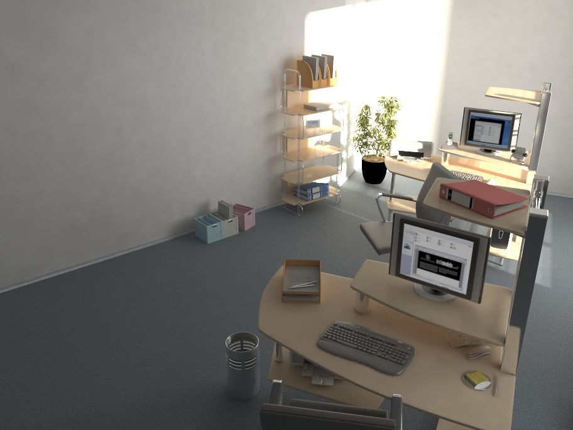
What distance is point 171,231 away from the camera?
18.5ft

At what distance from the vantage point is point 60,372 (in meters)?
3.80

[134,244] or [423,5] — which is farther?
[423,5]

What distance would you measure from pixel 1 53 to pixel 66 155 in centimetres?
93

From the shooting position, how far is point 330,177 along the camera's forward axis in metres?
6.86

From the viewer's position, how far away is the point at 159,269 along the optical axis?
16.6 ft

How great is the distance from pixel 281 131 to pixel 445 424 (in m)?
3.76

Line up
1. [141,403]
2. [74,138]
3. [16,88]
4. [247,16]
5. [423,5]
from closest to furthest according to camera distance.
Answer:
[141,403] → [16,88] → [74,138] → [247,16] → [423,5]

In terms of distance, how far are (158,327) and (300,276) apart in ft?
4.82

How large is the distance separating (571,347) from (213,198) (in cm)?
354

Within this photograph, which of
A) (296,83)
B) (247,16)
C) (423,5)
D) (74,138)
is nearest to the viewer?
(74,138)

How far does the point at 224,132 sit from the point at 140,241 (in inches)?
53.9

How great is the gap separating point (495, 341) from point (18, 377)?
3.03 metres

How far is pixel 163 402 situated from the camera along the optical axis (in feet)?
11.6

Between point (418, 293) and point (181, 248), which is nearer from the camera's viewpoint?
point (418, 293)

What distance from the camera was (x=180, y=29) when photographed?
500 centimetres

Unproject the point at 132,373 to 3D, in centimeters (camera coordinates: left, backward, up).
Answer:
(103, -378, -107)

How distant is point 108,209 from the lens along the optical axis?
5.12m

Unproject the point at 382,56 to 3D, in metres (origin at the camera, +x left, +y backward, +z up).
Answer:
(-1.21, -6.97, 2.00)

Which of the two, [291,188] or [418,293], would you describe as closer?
[418,293]

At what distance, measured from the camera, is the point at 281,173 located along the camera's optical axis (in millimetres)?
6326

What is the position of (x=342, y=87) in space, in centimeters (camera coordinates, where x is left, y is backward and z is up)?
(-66, -652, 150)

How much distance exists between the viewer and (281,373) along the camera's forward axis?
11.0 feet
